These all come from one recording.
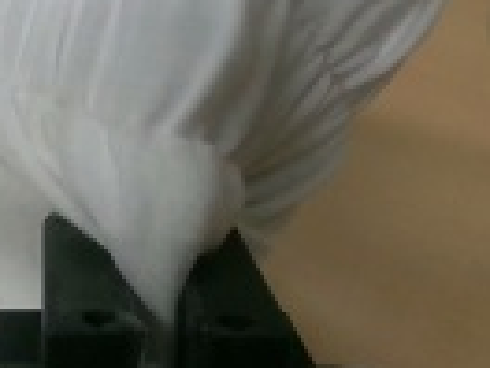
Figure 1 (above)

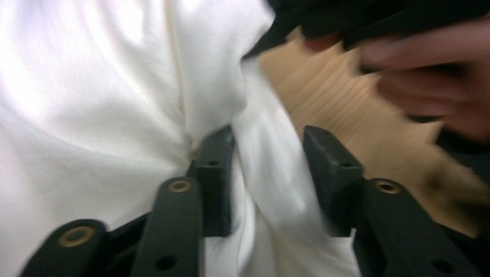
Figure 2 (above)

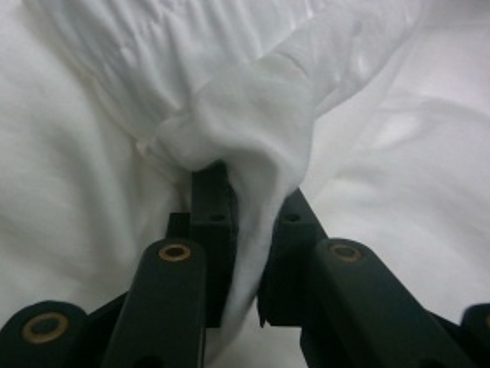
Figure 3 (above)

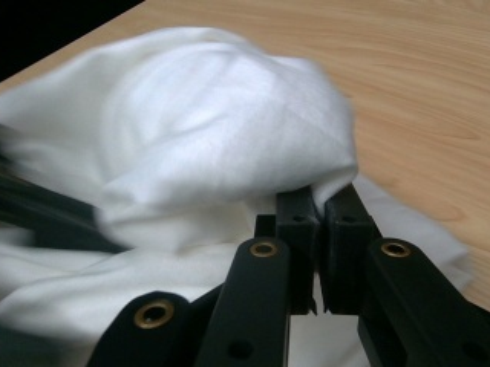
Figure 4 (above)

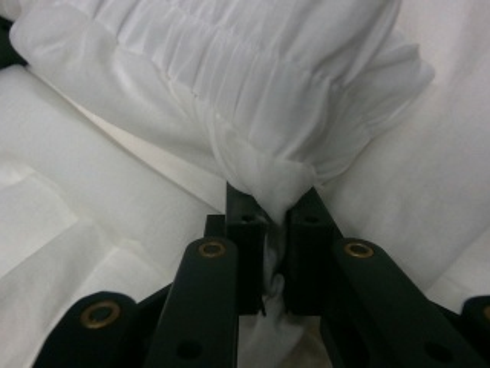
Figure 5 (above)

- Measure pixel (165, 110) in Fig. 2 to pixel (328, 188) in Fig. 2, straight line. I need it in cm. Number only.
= 8.8
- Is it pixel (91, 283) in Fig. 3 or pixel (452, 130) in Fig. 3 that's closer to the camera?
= pixel (91, 283) in Fig. 3
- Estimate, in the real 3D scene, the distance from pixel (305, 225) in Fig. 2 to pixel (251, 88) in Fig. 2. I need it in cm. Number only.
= 6.3
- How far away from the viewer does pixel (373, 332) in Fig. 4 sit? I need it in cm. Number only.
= 6.8
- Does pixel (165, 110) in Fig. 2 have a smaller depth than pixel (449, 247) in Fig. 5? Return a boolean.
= false
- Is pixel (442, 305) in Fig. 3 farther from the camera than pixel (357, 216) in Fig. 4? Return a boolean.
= true
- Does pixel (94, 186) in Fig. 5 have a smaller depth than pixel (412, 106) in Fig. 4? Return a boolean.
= true
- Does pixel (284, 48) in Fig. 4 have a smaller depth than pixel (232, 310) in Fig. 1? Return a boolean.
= false
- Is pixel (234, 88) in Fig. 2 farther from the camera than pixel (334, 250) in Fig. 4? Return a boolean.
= true
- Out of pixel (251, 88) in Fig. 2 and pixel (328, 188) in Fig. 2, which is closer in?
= pixel (328, 188) in Fig. 2
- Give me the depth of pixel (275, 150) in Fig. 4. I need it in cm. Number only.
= 9.0
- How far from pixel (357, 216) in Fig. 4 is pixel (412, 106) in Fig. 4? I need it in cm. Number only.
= 20.5
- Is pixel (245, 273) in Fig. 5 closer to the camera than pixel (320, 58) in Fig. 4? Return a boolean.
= true
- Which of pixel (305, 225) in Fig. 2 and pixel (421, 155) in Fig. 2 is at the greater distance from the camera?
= pixel (421, 155) in Fig. 2
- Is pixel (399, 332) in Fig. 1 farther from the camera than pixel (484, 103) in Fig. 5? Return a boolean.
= true
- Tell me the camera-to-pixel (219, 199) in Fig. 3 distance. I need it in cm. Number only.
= 8.6
